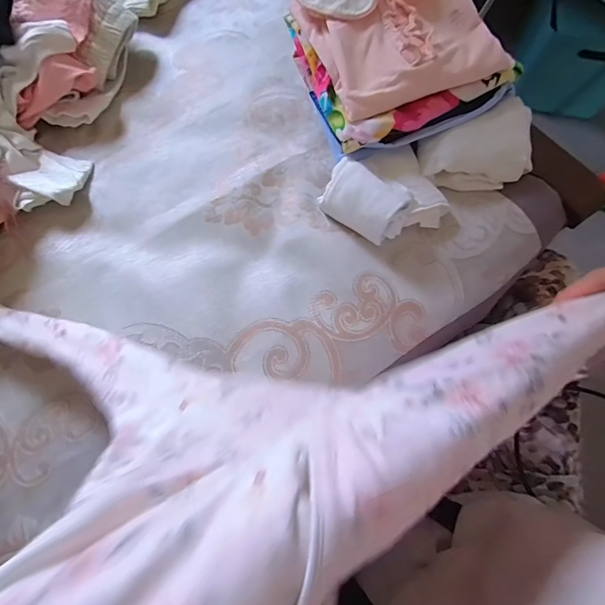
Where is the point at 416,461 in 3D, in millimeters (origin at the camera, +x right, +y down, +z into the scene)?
(56, 78, 192)

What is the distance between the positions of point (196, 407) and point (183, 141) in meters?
0.361

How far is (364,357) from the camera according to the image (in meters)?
0.410

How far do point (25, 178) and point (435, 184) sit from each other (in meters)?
0.506

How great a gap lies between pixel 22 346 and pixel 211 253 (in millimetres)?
212

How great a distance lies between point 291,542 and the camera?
0.160 m

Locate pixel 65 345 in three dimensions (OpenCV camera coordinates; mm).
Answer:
(-238, 42, 375)

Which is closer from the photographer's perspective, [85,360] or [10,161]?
[85,360]

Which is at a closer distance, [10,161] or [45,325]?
[45,325]

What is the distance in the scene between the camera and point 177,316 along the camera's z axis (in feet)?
1.393

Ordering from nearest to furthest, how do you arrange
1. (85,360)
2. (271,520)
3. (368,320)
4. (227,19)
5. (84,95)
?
(271,520) → (85,360) → (368,320) → (84,95) → (227,19)

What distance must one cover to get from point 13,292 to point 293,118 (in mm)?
419

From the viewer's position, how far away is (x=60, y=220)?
472 millimetres

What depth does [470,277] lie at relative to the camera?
0.441 meters

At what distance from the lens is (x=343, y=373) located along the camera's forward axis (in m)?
0.407

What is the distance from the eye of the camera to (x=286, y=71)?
521mm

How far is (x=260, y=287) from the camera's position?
433 mm

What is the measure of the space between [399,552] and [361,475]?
313 mm

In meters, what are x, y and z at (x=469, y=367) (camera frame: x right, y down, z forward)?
(0.103, 0.040, 0.237)

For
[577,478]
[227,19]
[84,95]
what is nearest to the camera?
[577,478]

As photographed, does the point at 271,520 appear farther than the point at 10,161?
No

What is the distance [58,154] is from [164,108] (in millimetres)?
159

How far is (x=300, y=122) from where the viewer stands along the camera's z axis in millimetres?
504
